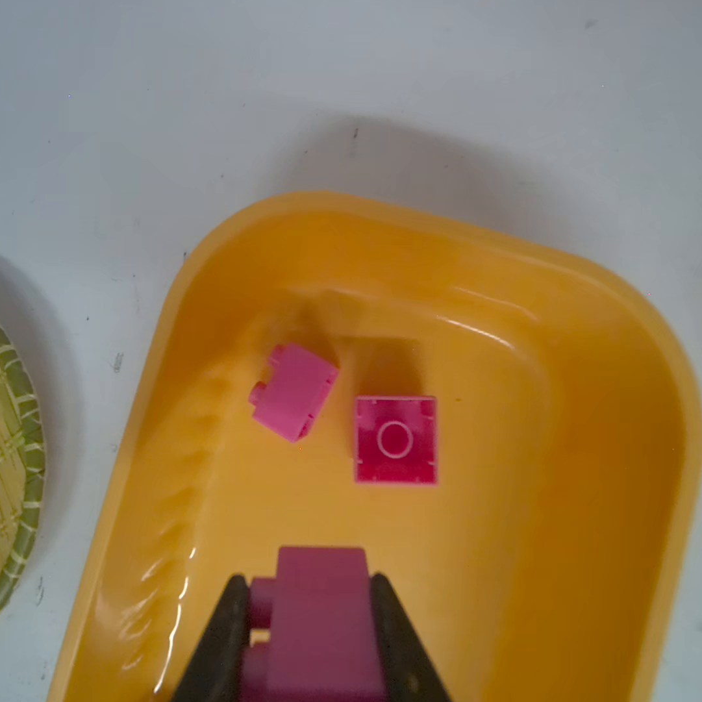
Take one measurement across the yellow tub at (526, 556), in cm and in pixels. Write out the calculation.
True span ≈ 16.4 cm
Opposite edges: (119, 451), (675, 581)
Apparent span = √((675 - 119)² + (581 - 451)²) = 571 px
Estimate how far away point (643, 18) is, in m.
0.196
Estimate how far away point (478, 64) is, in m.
0.202
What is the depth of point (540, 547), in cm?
17.4
